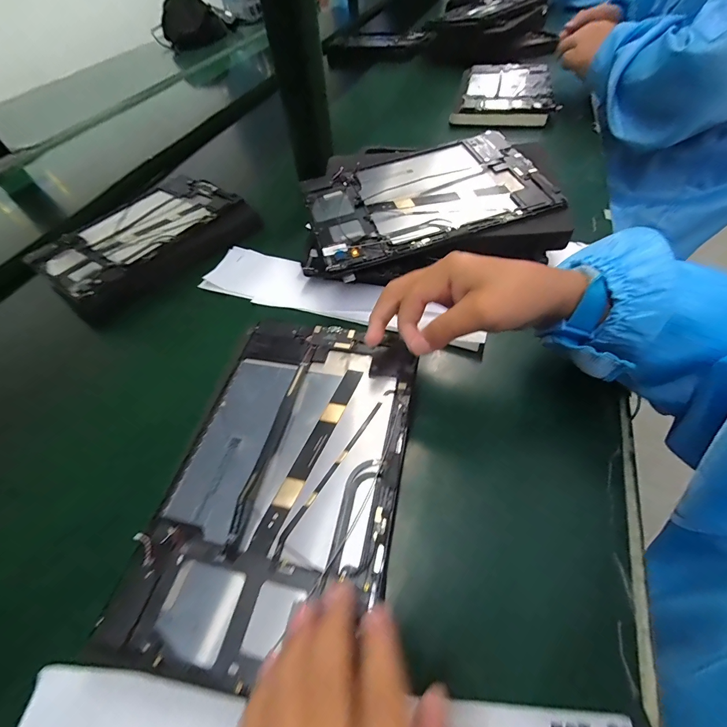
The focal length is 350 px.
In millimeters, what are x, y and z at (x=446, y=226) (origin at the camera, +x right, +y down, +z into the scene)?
(79, -131, 334)

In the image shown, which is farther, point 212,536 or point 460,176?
point 460,176

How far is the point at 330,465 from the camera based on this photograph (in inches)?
9.38

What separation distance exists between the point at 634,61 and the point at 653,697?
713 millimetres

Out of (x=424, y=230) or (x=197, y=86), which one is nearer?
(x=424, y=230)

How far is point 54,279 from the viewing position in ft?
1.317

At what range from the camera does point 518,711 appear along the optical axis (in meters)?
0.179

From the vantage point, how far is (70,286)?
0.389 metres

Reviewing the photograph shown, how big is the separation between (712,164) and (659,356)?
1.792 feet

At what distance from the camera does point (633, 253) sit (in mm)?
215

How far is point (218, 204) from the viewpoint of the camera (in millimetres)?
476

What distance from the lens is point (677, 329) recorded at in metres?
0.215

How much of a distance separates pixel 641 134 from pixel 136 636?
0.772 metres

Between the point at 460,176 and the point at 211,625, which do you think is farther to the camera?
the point at 460,176

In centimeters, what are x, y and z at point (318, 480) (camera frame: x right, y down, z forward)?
(-3.0, 7.8, 23.3)

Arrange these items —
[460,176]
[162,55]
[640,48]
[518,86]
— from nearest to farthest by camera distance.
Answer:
1. [460,176]
2. [640,48]
3. [518,86]
4. [162,55]

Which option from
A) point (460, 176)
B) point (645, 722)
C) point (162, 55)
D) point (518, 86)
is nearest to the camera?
point (645, 722)

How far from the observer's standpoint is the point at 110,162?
5.684 ft

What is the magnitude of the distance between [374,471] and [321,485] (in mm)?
36

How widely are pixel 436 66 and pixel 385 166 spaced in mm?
669

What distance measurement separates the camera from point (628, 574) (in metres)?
0.209

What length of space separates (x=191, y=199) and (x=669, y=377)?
1.855ft

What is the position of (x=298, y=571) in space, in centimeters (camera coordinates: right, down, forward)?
(-3.8, 12.1, 20.2)
